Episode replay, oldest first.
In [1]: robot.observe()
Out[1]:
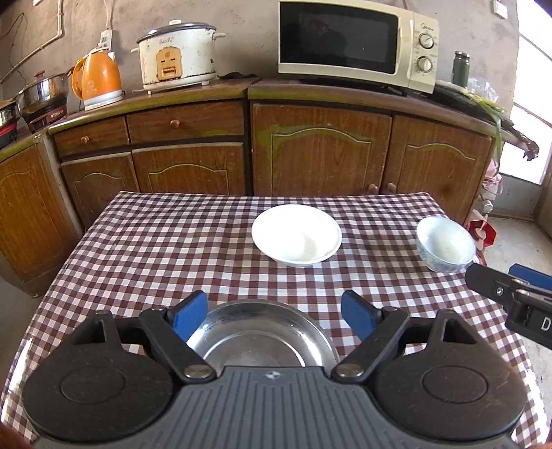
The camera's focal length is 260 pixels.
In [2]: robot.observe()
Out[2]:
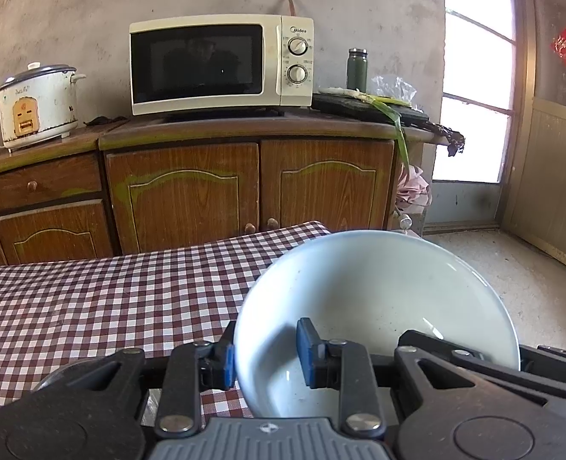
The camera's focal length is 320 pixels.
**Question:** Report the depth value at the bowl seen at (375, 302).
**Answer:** 16.0cm.

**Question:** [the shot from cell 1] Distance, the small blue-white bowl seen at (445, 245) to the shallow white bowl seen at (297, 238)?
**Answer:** 30.4cm.

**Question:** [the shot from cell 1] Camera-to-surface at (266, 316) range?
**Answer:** 33.3cm.

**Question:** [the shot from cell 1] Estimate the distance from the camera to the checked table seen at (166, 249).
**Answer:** 46.3cm.

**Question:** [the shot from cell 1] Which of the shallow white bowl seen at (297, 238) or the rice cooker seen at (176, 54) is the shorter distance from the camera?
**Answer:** The shallow white bowl.

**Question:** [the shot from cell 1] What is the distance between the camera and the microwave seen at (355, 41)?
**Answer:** 51.0cm.

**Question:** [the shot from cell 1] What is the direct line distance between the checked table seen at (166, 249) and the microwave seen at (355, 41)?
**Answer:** 68.4cm.

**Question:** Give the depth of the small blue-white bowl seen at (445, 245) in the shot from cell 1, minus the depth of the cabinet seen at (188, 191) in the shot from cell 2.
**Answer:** -27.8cm.

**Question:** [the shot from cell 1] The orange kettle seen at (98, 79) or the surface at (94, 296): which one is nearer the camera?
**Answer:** The surface at (94, 296).

